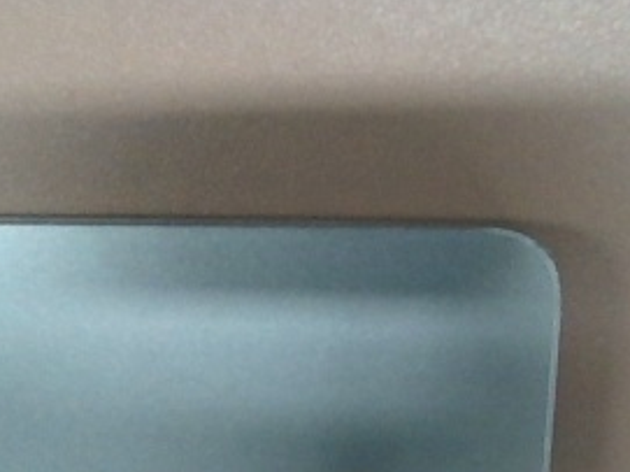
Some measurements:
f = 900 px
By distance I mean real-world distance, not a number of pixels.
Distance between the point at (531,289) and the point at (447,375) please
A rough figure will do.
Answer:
2 centimeters
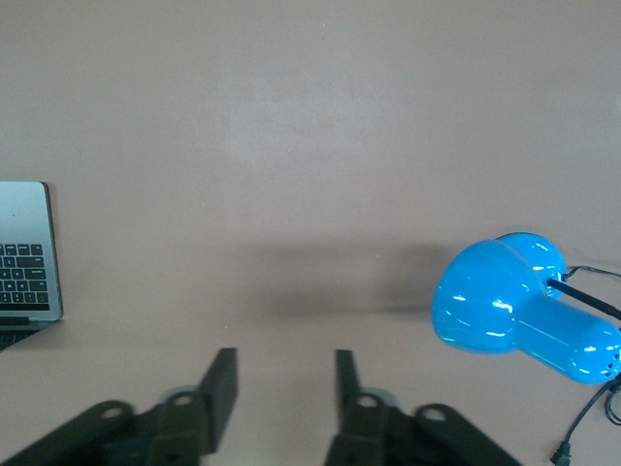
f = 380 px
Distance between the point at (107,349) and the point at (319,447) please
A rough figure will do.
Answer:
38 centimeters
